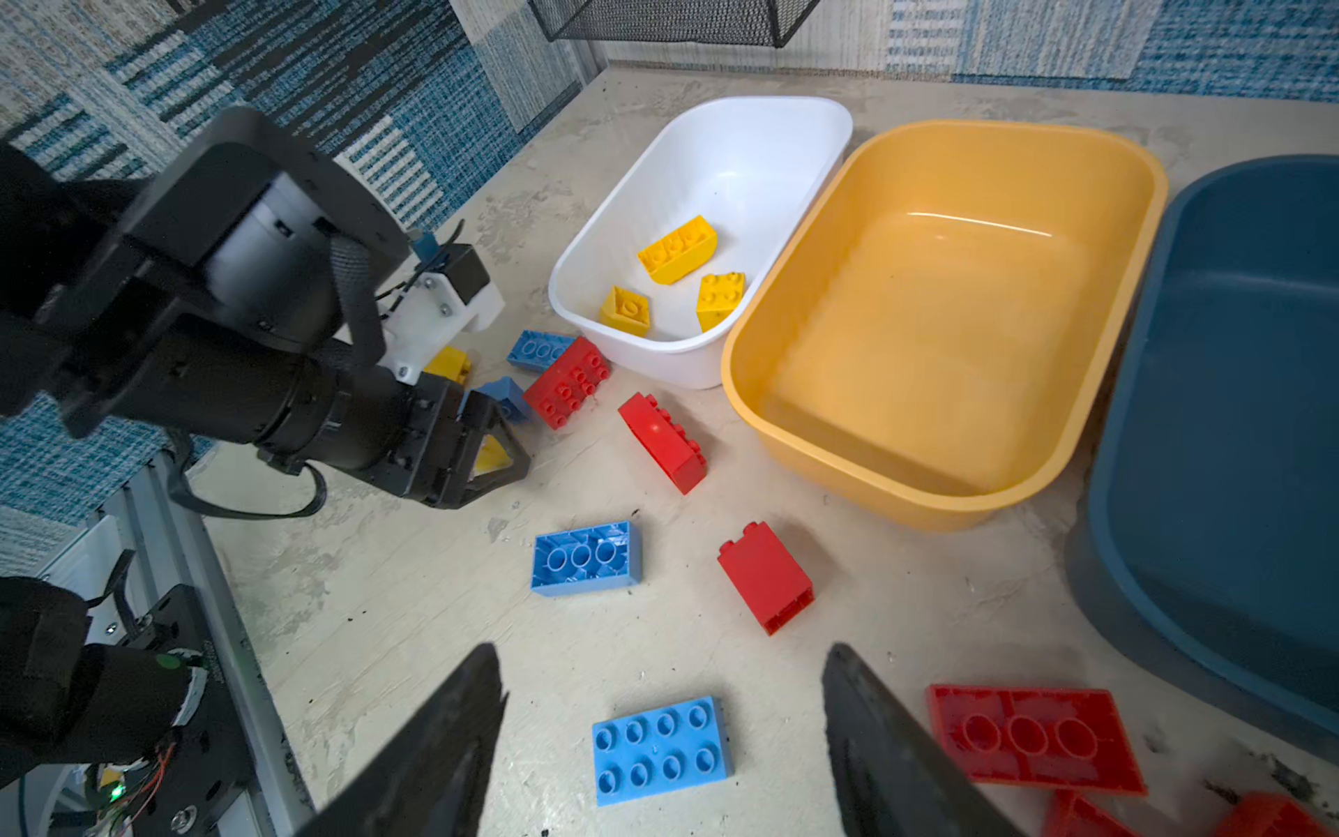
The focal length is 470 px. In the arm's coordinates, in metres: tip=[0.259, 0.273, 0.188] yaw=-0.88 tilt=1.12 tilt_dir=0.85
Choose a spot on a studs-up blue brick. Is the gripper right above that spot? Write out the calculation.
Studs-up blue brick: at (660, 750)
Where the gripper would land: (770, 742)
Error right in the image ≈ -0.052 m
Error up in the image ≈ -0.004 m
Image right, in the arm's axes = (cos(yaw), sin(yaw)) = (cos(-0.88), sin(-0.88)) = (0.637, -0.771)
Image up, in the arm's axes = (-sin(yaw), cos(yaw)) = (0.771, 0.637)
Move = error right * image right + error up * image up = -0.052 * (0.637, -0.771) + (-0.004) * (0.771, 0.637) = (-0.036, 0.038) m
Goal = tip + move = (0.259, 0.273) + (-0.036, 0.038) = (0.223, 0.311) m
Distance to move = sqrt((-0.036)^2 + 0.038^2) = 0.052 m
Lined up (within 0.02 m)? 0.052 >= 0.02, so no
